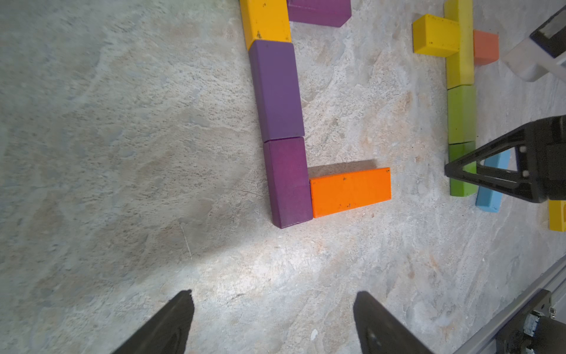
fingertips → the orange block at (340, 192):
0.093 m
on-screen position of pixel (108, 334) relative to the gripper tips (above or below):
Below
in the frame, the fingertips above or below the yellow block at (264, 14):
Below
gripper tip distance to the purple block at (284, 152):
0.083 m
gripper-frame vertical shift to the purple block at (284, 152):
Up 0.045 m
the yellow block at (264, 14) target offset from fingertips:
Left 0.007 m, then up 0.123 m, then forward 0.096 m
